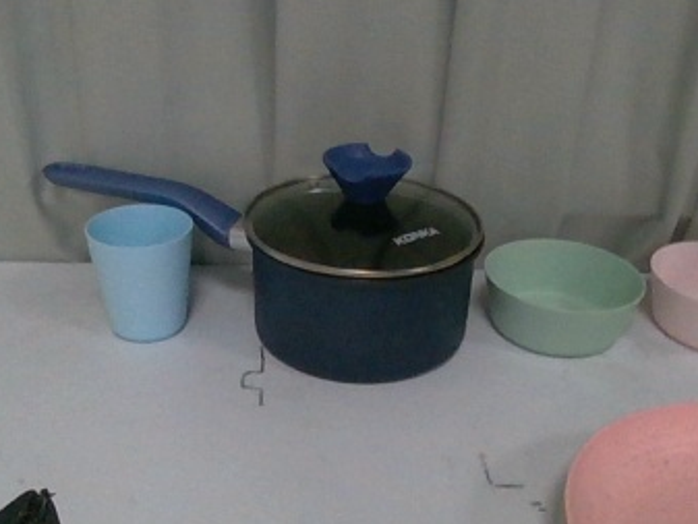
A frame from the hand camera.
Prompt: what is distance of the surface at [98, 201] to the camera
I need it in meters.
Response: 0.672 m.

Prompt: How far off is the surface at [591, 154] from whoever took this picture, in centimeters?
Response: 66.3 cm.

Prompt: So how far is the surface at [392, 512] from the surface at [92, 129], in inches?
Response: 14.4 in.

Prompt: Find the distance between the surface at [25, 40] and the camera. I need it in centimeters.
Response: 59.6 cm.

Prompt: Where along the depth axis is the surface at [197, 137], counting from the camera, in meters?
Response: 0.637 m.

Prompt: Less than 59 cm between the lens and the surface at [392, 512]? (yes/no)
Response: Yes.

